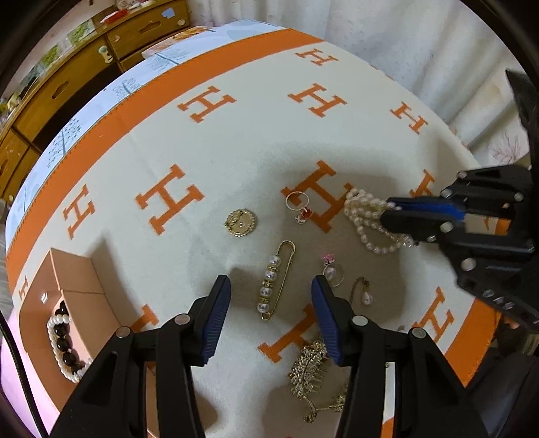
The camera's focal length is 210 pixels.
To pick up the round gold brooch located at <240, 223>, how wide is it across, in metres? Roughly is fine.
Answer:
0.02 m
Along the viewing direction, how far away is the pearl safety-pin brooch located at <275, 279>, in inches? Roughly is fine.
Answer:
5 in
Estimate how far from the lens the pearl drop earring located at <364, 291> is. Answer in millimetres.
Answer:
130 mm
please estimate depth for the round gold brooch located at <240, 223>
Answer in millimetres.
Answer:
138 mm
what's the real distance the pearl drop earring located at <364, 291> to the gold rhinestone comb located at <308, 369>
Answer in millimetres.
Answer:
66 mm
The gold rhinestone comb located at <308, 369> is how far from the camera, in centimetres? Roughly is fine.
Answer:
11 cm
